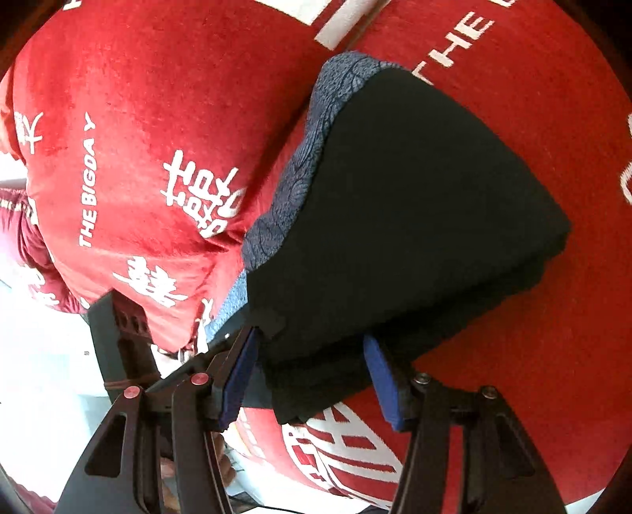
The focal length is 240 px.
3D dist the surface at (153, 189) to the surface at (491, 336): 43.0 cm
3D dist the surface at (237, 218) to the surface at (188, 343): 70.0 cm
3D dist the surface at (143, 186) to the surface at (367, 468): 45.9 cm
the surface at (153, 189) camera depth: 30.9 cm
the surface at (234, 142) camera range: 24.5 cm
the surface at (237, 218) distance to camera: 35.3 cm
